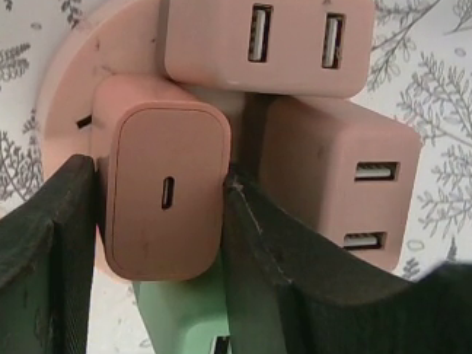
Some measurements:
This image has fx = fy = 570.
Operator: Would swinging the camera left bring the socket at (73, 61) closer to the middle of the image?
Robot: yes
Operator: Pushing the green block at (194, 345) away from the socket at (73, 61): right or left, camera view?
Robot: right
